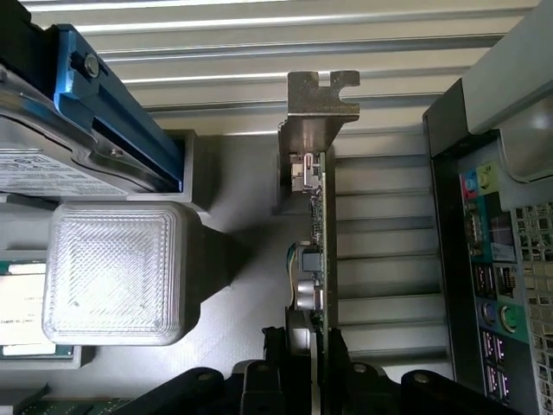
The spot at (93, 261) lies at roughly 0.06 meters from the camera.
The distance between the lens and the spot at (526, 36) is 0.12 meters.
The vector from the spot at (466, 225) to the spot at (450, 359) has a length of 0.08 meters.
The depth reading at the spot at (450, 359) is 0.20 meters.
